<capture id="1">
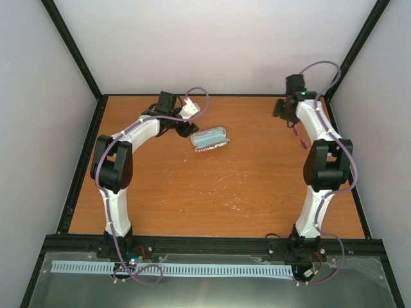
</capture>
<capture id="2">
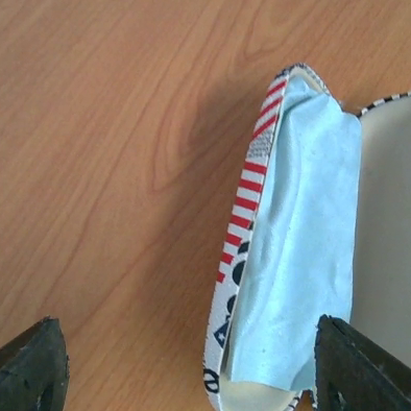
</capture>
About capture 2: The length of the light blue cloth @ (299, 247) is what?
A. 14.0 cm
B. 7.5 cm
A.
